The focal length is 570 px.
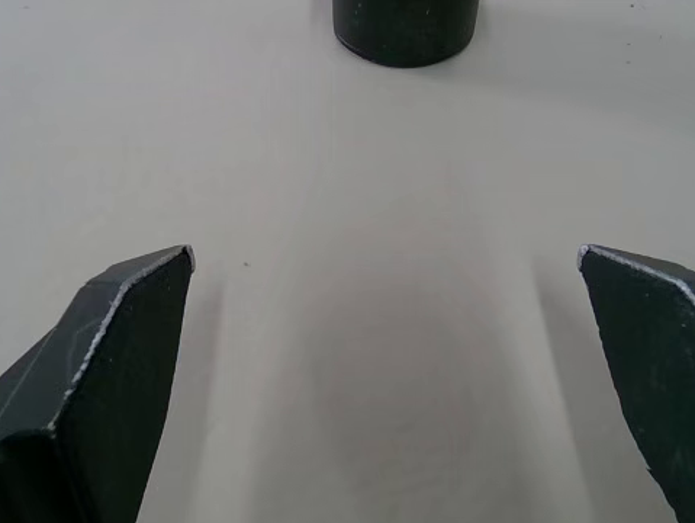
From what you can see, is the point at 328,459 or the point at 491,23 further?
the point at 491,23

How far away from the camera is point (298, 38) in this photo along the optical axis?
0.630 ft

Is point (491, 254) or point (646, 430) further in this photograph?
point (491, 254)

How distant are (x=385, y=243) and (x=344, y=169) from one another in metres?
0.027

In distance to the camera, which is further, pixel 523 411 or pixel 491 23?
pixel 491 23

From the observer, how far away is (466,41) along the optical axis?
0.590ft

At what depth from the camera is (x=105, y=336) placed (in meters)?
0.067

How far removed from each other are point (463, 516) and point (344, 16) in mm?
144

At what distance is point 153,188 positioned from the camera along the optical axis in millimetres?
151

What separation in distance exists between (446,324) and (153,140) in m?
0.100

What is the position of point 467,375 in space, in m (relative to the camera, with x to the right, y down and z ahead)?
(0.024, 0.023, 0.116)

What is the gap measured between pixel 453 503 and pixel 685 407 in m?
0.046

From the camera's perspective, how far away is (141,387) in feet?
0.249

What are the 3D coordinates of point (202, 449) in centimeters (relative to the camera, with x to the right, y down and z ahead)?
(-2.8, 3.6, 11.0)

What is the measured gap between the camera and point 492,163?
0.488 feet

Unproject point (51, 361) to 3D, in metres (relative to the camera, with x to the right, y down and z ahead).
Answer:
(-0.033, 0.011, 0.064)

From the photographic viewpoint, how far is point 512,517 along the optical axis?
0.101 m

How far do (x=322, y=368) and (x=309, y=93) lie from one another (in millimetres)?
91

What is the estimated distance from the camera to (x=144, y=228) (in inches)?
5.60

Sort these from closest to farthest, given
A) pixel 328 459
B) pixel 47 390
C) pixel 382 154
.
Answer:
pixel 47 390 → pixel 328 459 → pixel 382 154

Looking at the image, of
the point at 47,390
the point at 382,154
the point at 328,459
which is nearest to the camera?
the point at 47,390

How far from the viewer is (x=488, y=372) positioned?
116 mm
